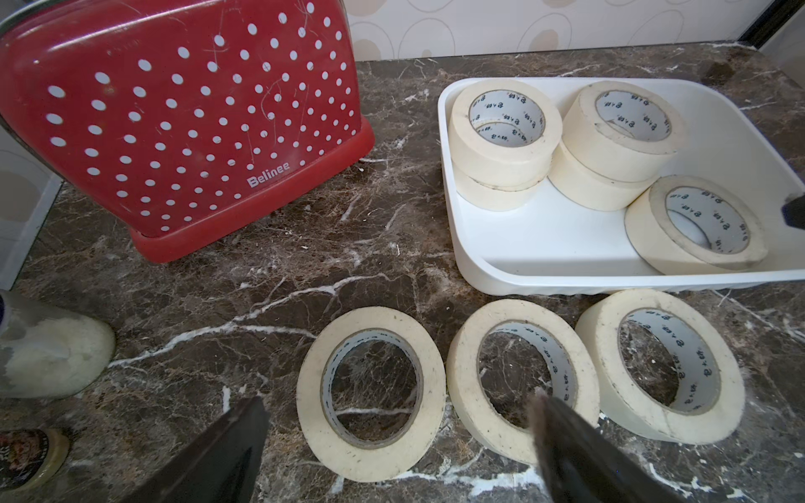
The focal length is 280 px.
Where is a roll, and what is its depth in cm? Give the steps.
Position in the image: (364, 462)
Opposite edges: (296, 394), (445, 394)
Span in pixels = 445 - 296 = 149 px
Actual span ≈ 11.3 cm
Distance from the camera = focal length * actual span / span in pixels = 280 * 11.3 / 149 = 21.2 cm
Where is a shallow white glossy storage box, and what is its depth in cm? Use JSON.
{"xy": [551, 247], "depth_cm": 32.0}
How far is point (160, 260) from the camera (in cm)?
27.9
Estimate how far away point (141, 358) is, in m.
0.257
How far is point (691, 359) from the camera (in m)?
0.252
